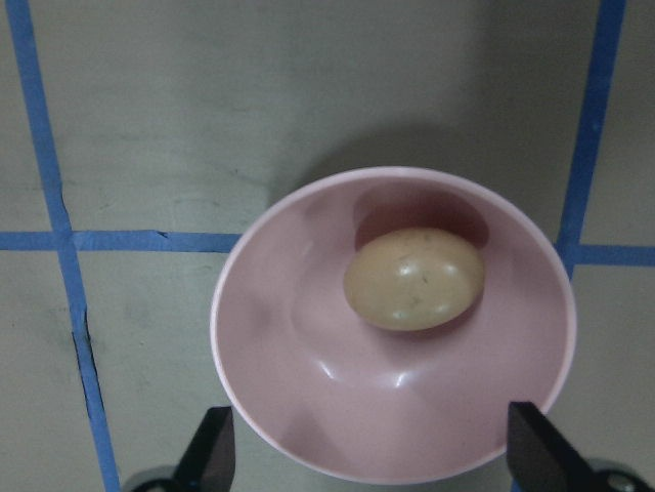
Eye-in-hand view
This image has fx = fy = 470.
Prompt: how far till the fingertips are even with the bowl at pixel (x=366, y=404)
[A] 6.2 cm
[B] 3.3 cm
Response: A

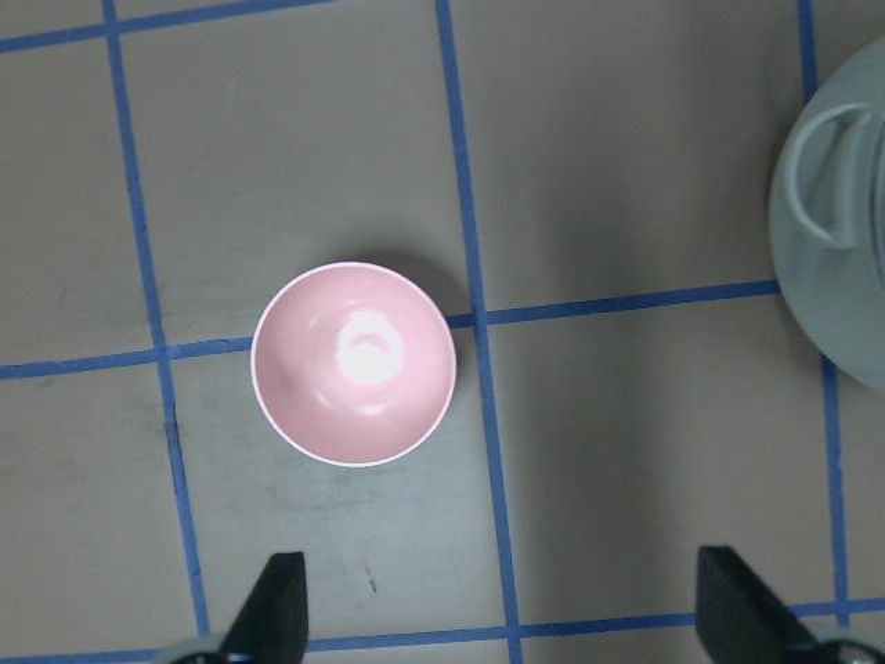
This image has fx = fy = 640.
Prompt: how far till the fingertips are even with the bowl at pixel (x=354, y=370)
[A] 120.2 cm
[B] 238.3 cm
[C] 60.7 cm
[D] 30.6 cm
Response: D

